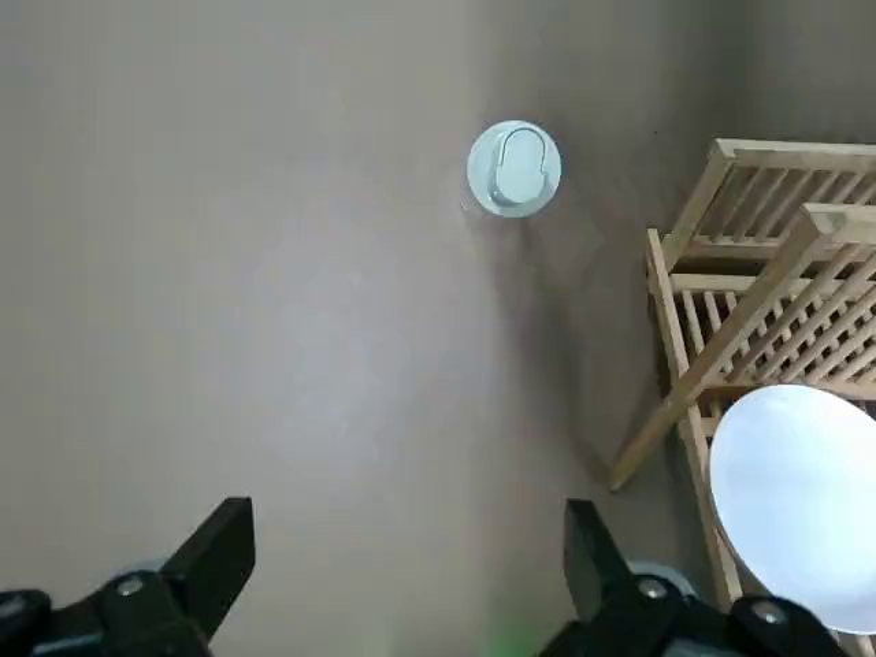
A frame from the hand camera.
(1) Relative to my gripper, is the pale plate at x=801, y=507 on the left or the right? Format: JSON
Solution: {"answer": "right"}
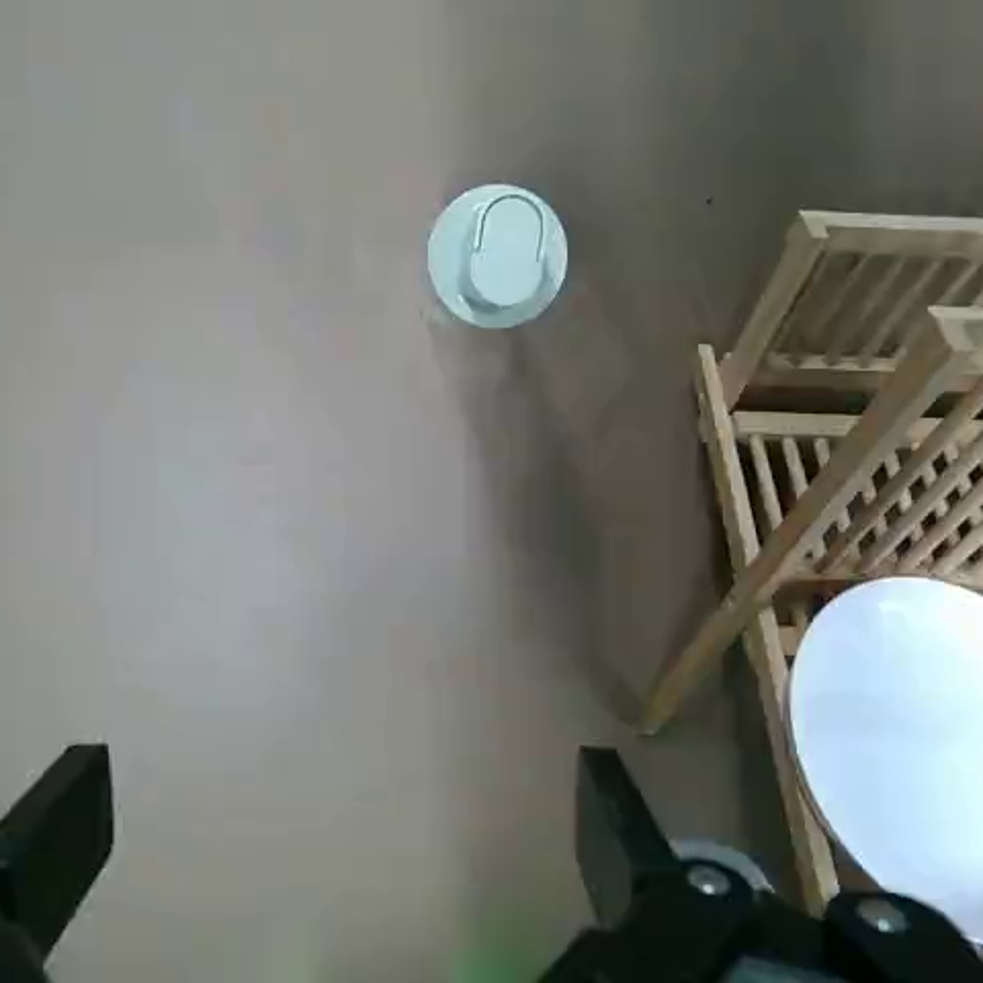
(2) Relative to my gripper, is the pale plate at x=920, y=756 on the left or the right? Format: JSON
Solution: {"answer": "right"}
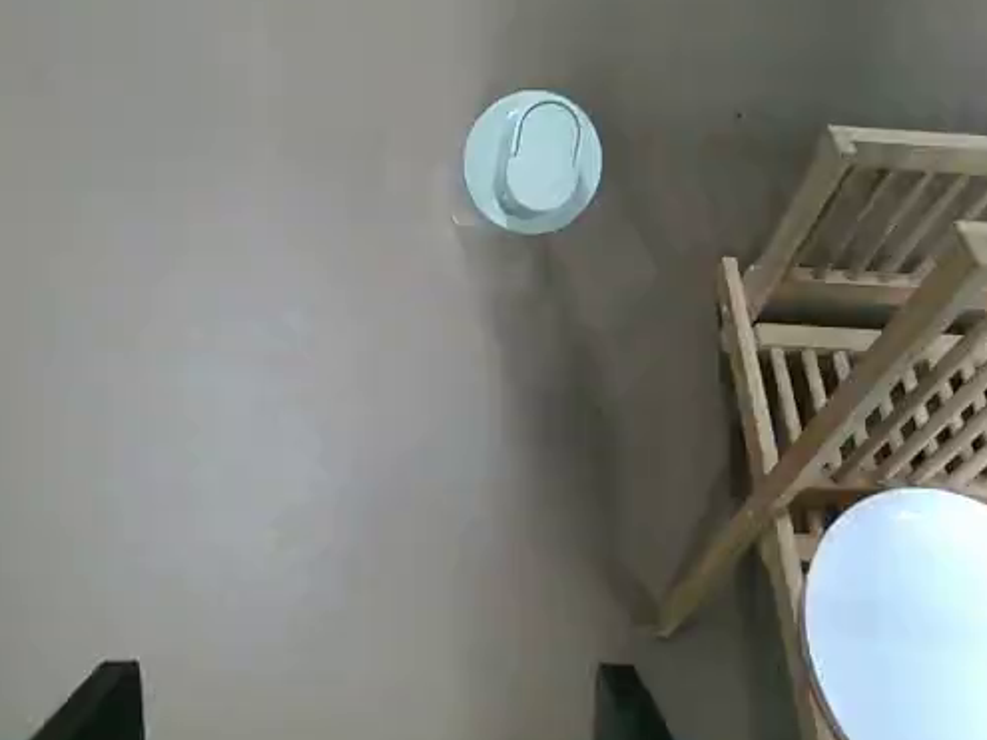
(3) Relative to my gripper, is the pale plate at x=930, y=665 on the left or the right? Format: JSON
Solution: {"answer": "right"}
